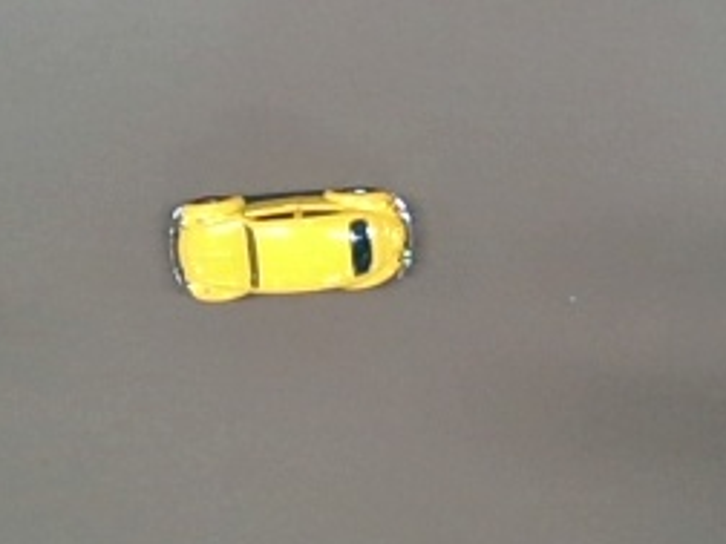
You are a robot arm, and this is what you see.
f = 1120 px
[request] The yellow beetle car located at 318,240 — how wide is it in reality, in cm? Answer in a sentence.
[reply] The estimated width of the yellow beetle car located at 318,240 is 4.5 centimeters.
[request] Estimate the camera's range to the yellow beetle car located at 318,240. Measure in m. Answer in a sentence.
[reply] The yellow beetle car located at 318,240 is at a depth of 0.496 meters.
